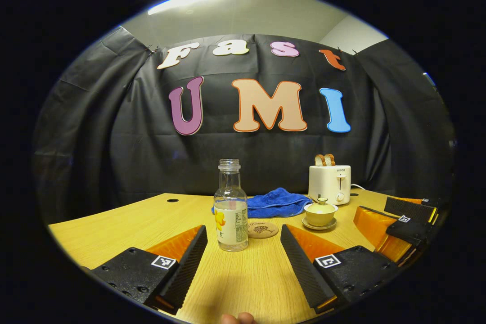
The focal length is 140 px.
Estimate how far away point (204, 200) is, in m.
0.620
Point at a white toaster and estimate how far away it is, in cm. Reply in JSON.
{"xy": [330, 178], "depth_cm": 41.4}
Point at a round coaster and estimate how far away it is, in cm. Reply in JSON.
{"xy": [262, 230], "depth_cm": 32.6}
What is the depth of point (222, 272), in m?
0.172
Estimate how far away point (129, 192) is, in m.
0.639
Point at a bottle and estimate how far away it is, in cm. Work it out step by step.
Position in the image: (230, 197)
Opposite edges: (213, 205), (246, 205)
Apparent span = 246 - 213 = 33 px
True span ≈ 5.5 cm
Distance from the camera = focal length · true span / apparent span = 140 · 5.5 / 33 = 23.3 cm
